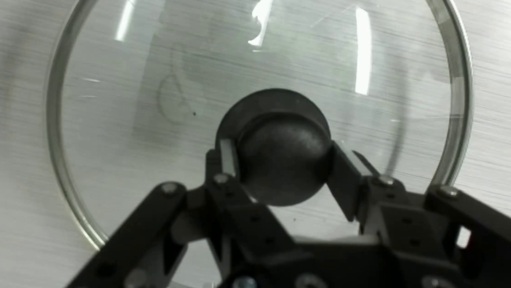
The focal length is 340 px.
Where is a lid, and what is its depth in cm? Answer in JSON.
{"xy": [196, 31], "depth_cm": 23.9}
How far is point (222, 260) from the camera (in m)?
0.114
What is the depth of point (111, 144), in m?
0.266
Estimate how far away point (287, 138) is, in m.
0.153
